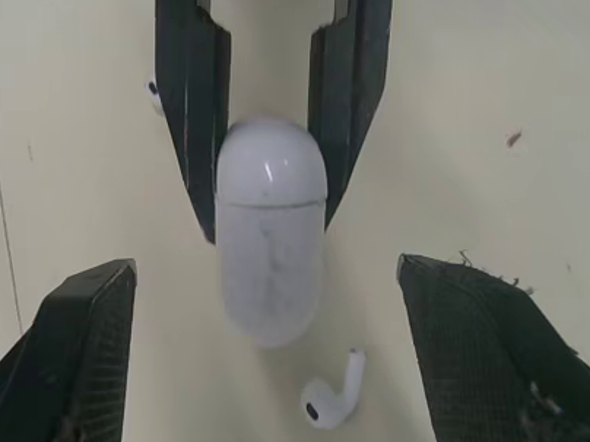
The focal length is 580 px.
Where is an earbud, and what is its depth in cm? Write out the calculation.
Pixel: (327, 409)
Opposite edges: (308, 420), (365, 362)
Apparent size = sqrt((365 - 308)^2 + (420 - 362)^2) = 81 px
Real size: about 2.9 cm
Distance = focal length * real size / apparent size = 580 * 2.9 / 81 = 20.8 cm
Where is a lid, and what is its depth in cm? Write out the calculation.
Pixel: (272, 165)
Opposite edges: (218, 162), (323, 162)
Apparent size = 323 - 218 = 105 px
Real size: about 2.0 cm
Distance = focal length * real size / apparent size = 580 * 2.0 / 105 = 11.0 cm
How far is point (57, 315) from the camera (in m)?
0.074
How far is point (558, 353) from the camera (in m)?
0.066
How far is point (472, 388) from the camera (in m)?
0.076
